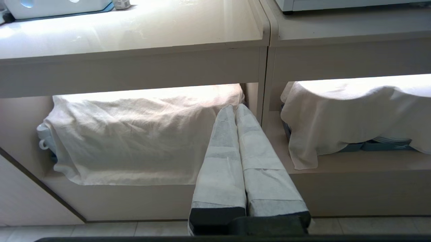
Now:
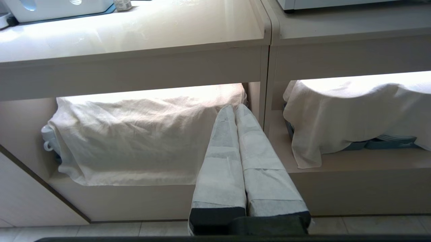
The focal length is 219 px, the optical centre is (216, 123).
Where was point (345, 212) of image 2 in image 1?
[340, 213]
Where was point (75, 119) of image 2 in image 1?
[71, 118]
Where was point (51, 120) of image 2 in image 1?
[47, 118]
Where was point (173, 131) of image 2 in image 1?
[170, 131]
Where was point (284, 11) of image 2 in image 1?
[282, 12]
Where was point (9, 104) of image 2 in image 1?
[4, 102]
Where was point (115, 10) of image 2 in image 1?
[114, 9]
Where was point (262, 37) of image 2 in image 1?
[260, 38]
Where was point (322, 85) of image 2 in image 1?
[319, 87]
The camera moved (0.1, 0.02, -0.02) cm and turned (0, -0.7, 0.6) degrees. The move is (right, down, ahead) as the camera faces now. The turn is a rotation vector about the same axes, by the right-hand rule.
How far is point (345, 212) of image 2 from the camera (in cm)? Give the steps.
Same point in image 1: (340, 213)
Lens distortion: small
With the camera's turn undone = (340, 213) rotated by (0, 0.7, -0.6) degrees = (345, 212)
Parallax in x = 345 - 345 = 0 px, too small to triangulate
Estimated depth ≈ 99.1 cm
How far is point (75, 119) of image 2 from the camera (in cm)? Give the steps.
Same point in image 1: (71, 118)
Lens distortion: small
With the camera's turn undone = (71, 118) rotated by (0, 0.7, -0.6) degrees = (75, 120)
Parallax in y = 120 - 119 = 1 px, too small to triangulate
Estimated depth ≈ 80.8 cm
